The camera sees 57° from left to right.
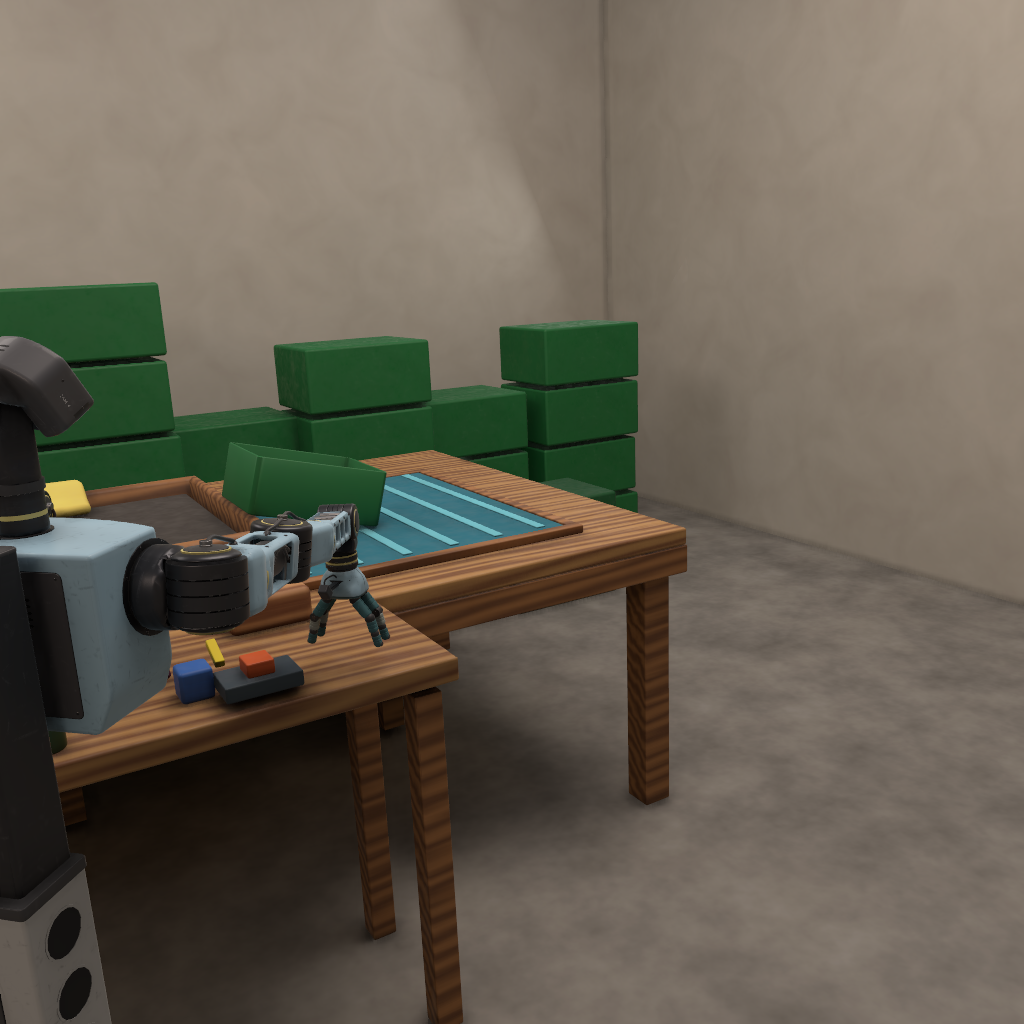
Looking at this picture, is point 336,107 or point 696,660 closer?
point 696,660

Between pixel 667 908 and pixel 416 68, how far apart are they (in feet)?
15.962

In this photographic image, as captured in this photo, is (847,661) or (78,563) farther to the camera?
(847,661)

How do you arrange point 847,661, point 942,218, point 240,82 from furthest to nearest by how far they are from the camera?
point 240,82 → point 942,218 → point 847,661

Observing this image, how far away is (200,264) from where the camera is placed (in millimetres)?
5135

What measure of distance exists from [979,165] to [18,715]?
4379 mm

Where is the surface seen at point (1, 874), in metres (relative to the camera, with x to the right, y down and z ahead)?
(-0.573, 0.407, 1.067)

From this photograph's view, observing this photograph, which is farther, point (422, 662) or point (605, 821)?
point (605, 821)

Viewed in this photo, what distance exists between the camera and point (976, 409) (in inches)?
170.84

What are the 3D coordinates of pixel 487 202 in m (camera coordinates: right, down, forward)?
(-0.153, -1.934, 5.942)

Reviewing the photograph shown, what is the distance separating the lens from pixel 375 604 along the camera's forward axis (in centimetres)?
178.1

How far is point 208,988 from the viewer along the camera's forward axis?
2.187 m

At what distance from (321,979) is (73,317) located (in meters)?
2.770

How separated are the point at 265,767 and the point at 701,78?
4.482 meters

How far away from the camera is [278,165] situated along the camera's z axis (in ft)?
17.213

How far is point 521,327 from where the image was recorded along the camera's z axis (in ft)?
16.931

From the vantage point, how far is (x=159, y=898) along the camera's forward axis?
2.515m

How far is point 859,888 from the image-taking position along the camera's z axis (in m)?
2.433

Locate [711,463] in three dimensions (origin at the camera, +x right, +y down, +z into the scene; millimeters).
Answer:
(1243, -302, 5923)

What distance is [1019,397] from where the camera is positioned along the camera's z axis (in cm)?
415.6

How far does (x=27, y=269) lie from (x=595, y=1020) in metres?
4.371

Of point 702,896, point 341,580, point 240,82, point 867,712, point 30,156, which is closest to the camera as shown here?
point 341,580

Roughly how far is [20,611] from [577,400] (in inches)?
166.31
